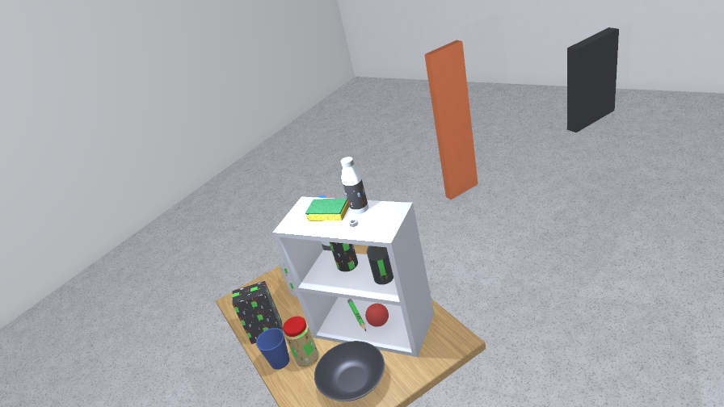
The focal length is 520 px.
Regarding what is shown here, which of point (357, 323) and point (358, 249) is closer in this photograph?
point (357, 323)

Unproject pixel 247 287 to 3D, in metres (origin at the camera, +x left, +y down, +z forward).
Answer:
(0.338, 0.250, 1.552)

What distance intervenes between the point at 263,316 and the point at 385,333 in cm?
36.3

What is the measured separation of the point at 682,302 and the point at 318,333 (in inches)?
62.93

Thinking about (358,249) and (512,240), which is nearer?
(358,249)

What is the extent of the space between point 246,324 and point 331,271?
12.47 inches

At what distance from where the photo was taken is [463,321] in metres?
2.358

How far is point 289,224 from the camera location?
1.364m

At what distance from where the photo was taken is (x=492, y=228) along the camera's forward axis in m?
2.857

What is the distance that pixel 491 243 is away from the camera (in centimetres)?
275.5

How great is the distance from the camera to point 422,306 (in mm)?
1440

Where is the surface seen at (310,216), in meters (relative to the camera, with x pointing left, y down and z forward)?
(0.132, 0.032, 1.345)

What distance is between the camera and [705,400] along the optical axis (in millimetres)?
1834

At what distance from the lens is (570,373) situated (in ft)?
6.664

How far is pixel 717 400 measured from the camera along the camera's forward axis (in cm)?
182.4

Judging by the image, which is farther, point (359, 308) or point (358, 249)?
point (358, 249)

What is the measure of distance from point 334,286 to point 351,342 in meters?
0.175
